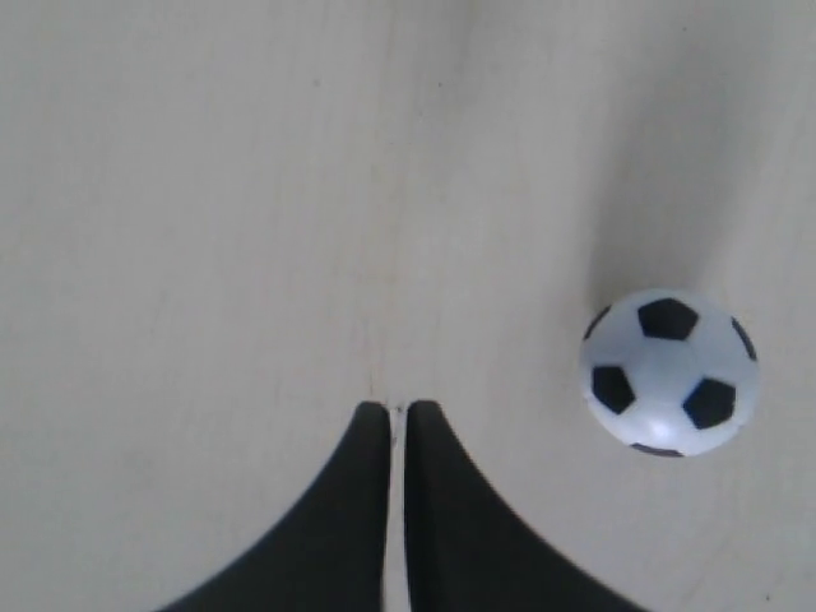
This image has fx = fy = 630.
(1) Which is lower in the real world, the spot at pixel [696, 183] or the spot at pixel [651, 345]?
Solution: spot at pixel [696, 183]
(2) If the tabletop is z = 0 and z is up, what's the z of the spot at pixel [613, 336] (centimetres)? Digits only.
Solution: 2.1
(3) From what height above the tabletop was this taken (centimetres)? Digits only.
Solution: 14.4
